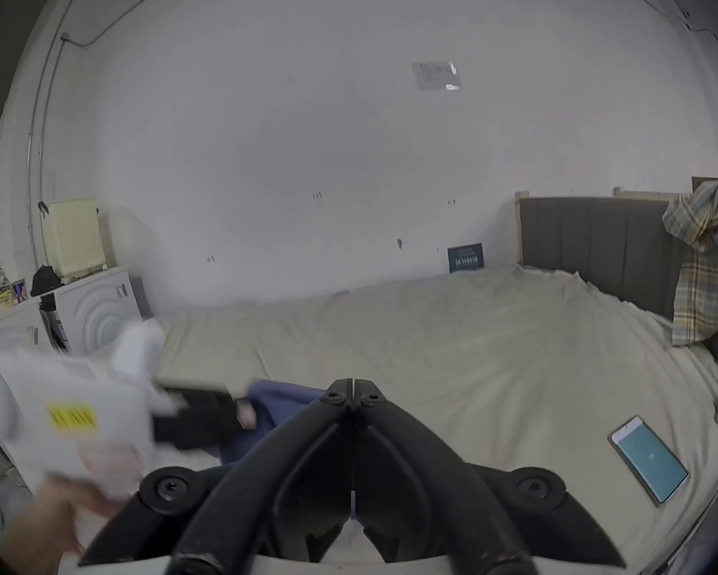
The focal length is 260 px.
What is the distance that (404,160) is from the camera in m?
1.071

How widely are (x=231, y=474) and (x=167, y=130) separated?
1.732 m

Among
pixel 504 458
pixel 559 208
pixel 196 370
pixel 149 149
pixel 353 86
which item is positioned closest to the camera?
pixel 504 458

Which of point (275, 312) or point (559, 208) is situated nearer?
point (559, 208)

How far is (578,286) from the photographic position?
0.604 metres

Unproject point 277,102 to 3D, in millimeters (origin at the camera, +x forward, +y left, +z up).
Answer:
(1007, 390, 883)

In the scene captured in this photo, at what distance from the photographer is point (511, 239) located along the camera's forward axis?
113.7cm

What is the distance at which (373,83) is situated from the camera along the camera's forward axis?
0.966 m

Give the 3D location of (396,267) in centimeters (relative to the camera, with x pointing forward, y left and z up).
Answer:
(120.5, -17.3, 9.4)

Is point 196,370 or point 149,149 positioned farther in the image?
point 149,149

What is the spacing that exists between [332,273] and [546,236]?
37.08 inches

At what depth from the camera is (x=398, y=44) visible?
0.892 m

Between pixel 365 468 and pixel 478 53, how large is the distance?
159.4 cm

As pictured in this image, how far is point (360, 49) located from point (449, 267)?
116.5cm

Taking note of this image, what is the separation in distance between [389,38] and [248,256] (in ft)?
4.350

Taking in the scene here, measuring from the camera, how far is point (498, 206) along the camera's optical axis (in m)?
1.099

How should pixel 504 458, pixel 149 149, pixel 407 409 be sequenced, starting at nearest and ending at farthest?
pixel 504 458, pixel 407 409, pixel 149 149

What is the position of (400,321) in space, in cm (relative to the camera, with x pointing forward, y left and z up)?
(76.3, -12.3, -10.0)

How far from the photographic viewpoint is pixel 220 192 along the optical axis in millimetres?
1143

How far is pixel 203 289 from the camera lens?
1.293m

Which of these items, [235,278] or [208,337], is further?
[235,278]

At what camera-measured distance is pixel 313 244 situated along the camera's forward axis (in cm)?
119.4

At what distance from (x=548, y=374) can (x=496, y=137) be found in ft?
3.658
